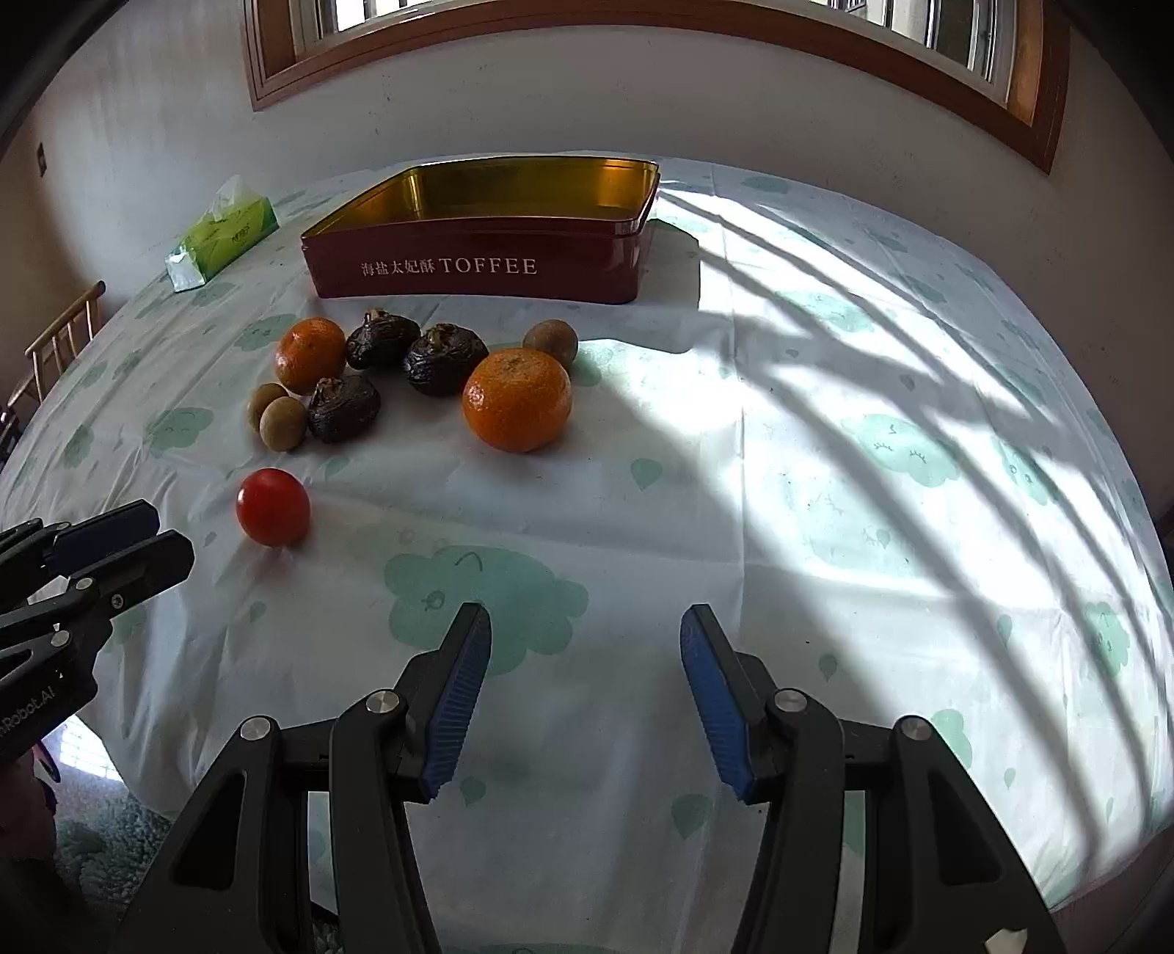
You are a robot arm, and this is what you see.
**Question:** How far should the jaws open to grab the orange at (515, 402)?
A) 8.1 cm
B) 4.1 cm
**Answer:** B

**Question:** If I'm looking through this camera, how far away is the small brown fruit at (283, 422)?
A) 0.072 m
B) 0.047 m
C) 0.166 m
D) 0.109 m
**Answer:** C

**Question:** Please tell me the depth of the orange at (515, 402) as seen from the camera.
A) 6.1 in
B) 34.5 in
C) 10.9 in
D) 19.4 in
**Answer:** A

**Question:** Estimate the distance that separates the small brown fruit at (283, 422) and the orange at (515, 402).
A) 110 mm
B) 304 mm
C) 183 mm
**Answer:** A

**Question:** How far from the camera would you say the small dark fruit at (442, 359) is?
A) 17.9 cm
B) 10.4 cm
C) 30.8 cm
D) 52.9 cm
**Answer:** A

